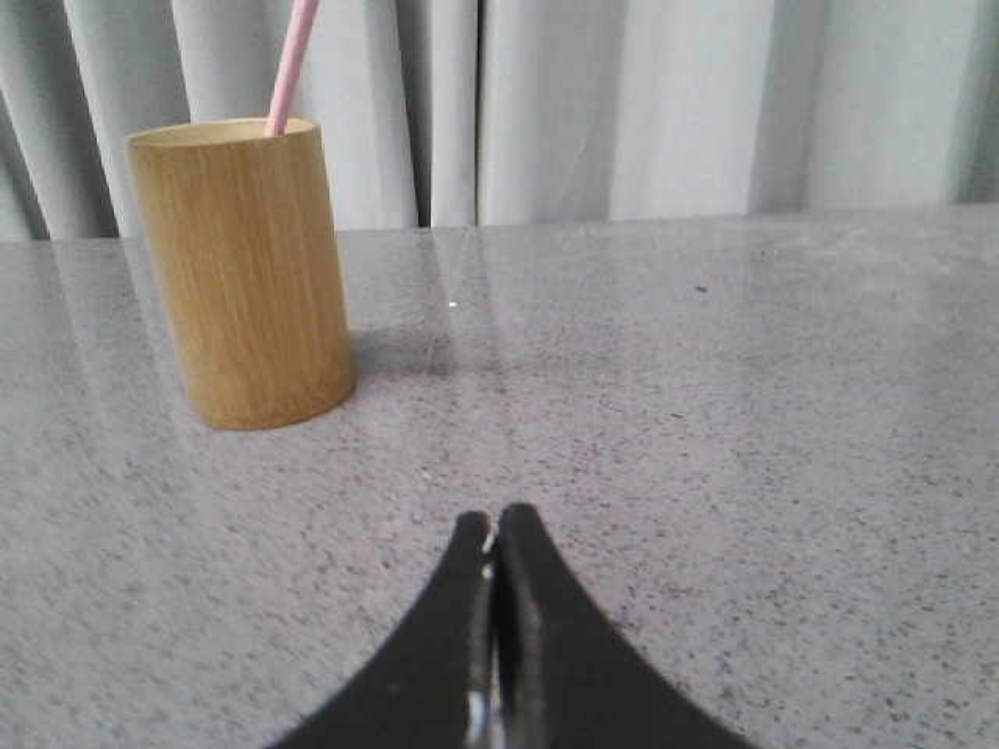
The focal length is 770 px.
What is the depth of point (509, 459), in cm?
32.1
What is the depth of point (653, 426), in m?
0.34
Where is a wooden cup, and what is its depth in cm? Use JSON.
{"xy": [234, 198], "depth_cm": 30.9}
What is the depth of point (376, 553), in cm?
26.9
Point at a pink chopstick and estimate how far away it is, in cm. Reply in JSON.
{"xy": [289, 77], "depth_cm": 30.1}
